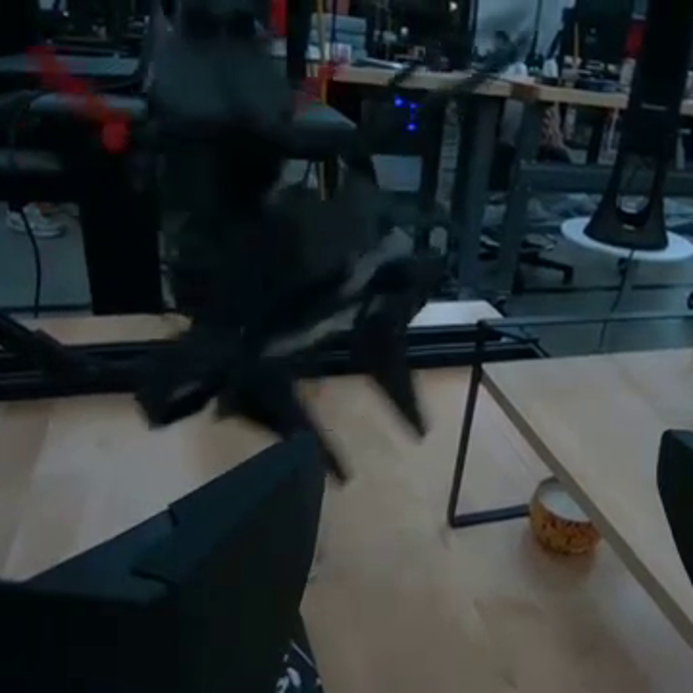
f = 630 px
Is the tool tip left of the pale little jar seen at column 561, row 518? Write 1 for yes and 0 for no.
1
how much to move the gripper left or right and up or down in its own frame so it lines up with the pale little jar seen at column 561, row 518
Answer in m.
right: 0.089, then down: 0.232
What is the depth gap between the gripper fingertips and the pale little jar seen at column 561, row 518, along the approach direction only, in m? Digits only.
0.307
